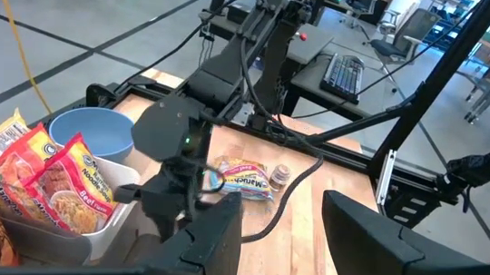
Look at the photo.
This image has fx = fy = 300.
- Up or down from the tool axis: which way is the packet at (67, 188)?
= down
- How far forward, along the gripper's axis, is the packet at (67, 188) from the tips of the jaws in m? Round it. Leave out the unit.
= 0.27
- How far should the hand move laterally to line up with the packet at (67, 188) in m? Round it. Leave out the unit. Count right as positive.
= -0.27
